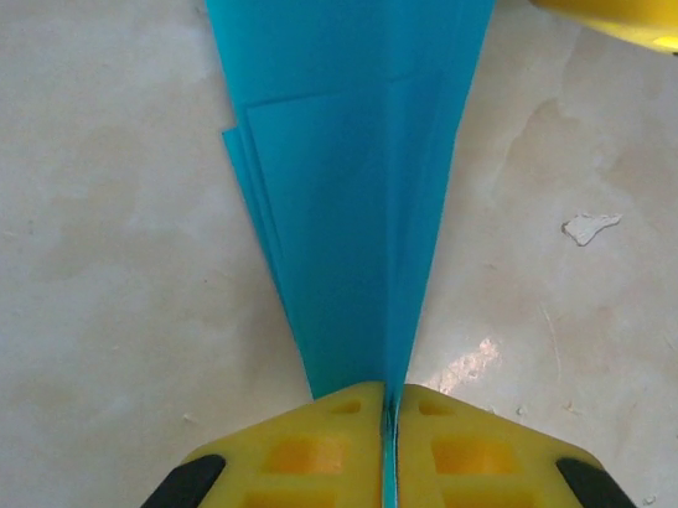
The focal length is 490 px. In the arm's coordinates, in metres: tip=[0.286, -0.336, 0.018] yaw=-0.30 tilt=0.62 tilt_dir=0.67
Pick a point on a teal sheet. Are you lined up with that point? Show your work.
Teal sheet: at (350, 30)
Going straight down, the gripper lands at: (385, 402)
Gap right in the image ≈ -0.009 m
Gap up in the image ≈ 0.073 m
Image right, in the arm's axes = (cos(yaw), sin(yaw)) = (cos(-0.30), sin(-0.30)) = (0.955, -0.296)
Image up, in the arm's axes = (-sin(yaw), cos(yaw)) = (0.296, 0.955)
Move = gap right × image right + gap up × image up = -0.009 × (0.955, -0.296) + 0.073 × (0.296, 0.955) = (0.013, 0.072) m
New position = tip + move = (0.286, -0.336) + (0.013, 0.072) = (0.299, -0.264) m
Distance to move = √(0.013² + 0.072²) = 0.073 m
Lined up (within 0.02 m)? 0.073 ≥ 0.02, so no
